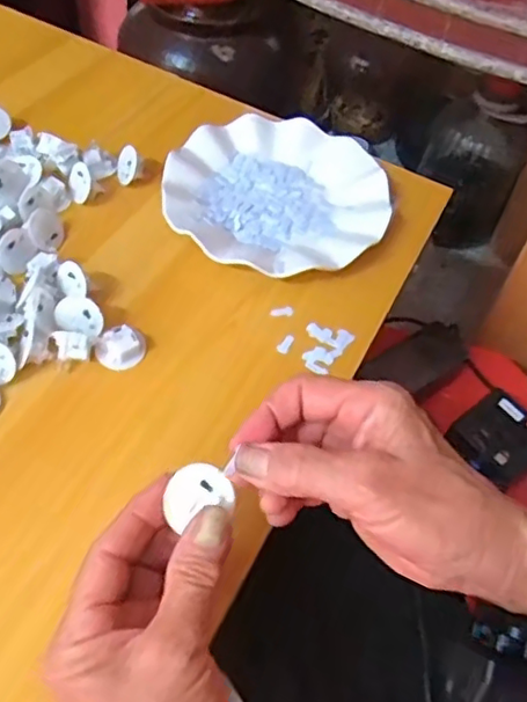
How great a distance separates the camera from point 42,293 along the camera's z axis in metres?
0.46

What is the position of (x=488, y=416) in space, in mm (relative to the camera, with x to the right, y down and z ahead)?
(225, 63, 686)

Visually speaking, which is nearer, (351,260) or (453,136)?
(351,260)

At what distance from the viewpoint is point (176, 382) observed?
0.46 meters

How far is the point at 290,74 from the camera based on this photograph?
124.5 centimetres

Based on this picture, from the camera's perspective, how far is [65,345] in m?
0.44

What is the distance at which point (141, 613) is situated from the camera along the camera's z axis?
32.9 centimetres

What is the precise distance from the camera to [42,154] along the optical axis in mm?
550

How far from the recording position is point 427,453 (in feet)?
0.98

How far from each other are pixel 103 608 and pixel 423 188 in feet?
1.45

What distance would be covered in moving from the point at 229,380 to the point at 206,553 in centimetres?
17.2

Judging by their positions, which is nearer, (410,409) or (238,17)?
(410,409)

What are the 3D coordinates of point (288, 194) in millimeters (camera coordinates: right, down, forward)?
(22, -134, 563)

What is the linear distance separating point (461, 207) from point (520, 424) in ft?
1.78

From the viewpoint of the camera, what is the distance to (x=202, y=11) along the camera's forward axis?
1013 mm

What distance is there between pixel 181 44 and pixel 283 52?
0.787 ft

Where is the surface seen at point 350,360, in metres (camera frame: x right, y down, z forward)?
(0.061, 0.006, 0.477)

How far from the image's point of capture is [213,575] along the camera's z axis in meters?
0.30

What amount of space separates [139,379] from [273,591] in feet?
0.58

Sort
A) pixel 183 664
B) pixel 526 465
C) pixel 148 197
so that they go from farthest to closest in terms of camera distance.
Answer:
pixel 526 465 → pixel 148 197 → pixel 183 664

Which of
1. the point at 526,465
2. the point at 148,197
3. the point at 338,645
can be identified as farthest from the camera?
the point at 526,465

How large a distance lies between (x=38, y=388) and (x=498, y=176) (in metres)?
0.87
